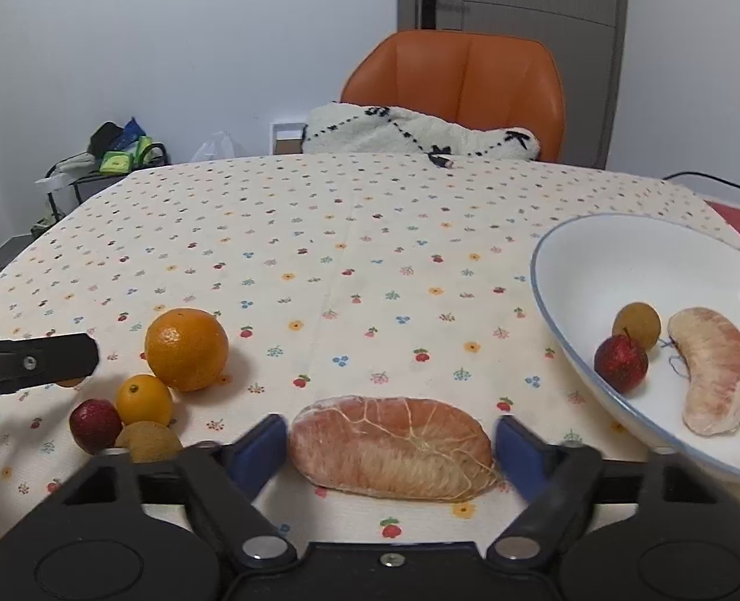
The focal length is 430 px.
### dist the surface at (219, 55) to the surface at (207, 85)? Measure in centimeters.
around 13.8 cm

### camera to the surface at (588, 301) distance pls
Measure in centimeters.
around 20.6 cm

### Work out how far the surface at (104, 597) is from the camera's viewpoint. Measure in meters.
around 0.038 m

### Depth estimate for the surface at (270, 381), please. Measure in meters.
around 0.185 m

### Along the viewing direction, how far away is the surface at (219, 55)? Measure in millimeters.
around 1434 mm

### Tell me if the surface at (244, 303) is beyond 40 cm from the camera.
no

